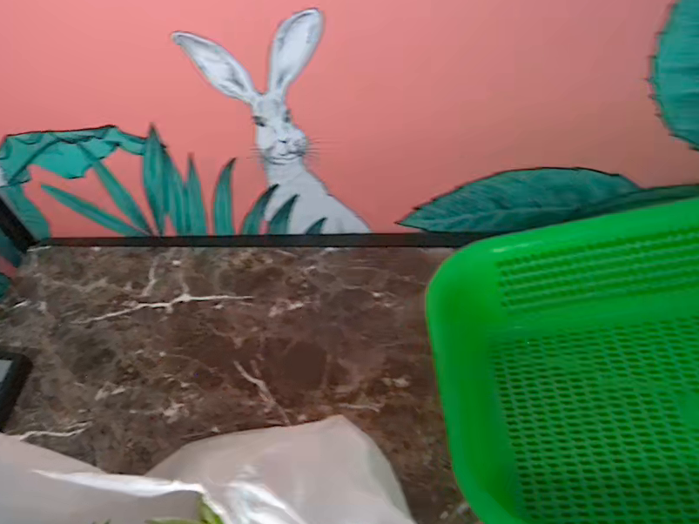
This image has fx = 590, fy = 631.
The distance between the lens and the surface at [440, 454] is 23.5 inches.
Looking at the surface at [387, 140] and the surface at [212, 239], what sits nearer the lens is the surface at [387, 140].
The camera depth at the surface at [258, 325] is 28.3 inches.
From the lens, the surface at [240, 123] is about 28.0 inches away.
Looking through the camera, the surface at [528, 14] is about 23.0 inches away.
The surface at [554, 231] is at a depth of 24.0 inches.
